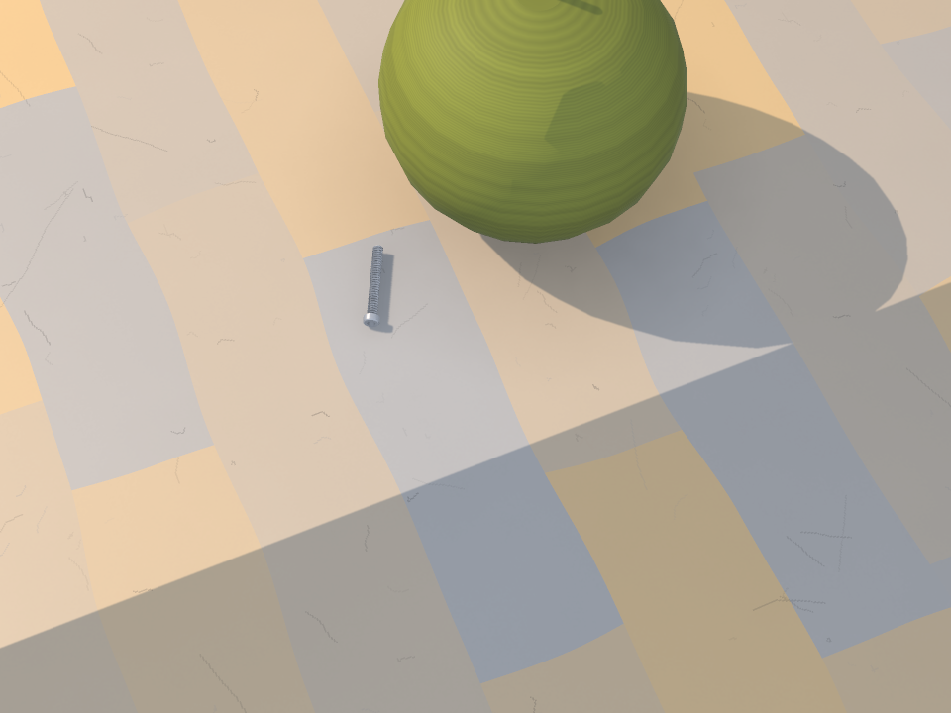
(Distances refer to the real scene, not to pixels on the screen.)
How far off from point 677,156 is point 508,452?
10.8 cm

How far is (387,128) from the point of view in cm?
38.7

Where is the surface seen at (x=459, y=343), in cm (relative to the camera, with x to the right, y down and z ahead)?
(-0.4, -0.4, 40.2)

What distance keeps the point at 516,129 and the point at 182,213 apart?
0.114m

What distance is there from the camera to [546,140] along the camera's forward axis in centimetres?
35.9

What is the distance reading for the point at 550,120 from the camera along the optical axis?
358mm

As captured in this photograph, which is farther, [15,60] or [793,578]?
[15,60]

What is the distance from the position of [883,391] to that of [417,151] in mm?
141

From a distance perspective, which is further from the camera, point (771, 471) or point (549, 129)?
point (771, 471)

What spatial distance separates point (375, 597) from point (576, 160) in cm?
12.0

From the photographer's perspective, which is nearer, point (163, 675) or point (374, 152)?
point (163, 675)

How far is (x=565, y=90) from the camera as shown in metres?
0.356

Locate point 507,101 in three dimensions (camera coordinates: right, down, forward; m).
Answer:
(0.008, -0.062, 0.357)

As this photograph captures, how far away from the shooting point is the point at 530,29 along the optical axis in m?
0.358

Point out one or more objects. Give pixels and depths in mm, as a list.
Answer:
- bolt [373, 288]: 406 mm

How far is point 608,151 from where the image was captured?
365mm

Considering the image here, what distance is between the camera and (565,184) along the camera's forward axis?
1.206 feet

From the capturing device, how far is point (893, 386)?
39.7 cm
